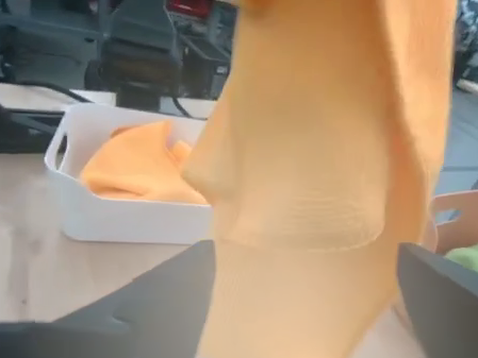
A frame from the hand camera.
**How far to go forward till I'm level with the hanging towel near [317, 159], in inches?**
0.5 inches

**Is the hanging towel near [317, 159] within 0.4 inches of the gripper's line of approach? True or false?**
False

